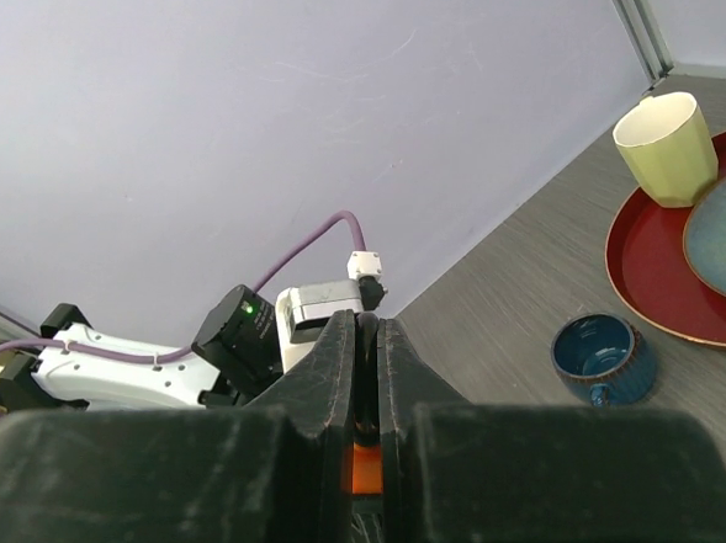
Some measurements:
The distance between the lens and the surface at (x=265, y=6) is 632 mm.
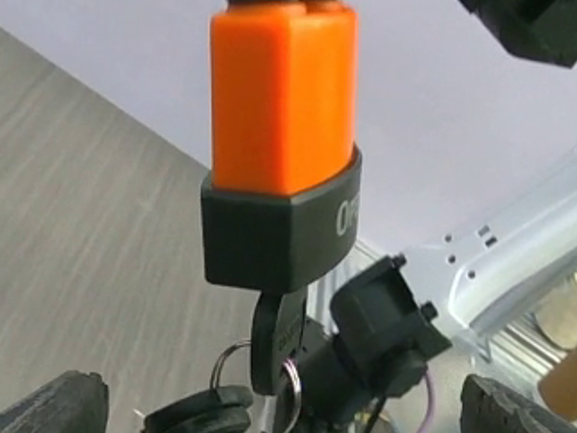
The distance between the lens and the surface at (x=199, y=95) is 779 mm.
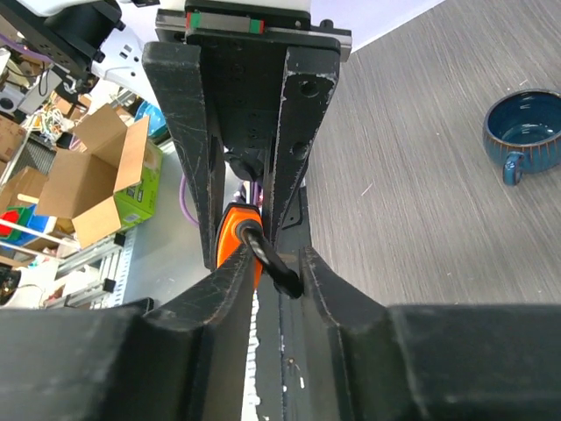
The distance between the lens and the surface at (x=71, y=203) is 792 mm.
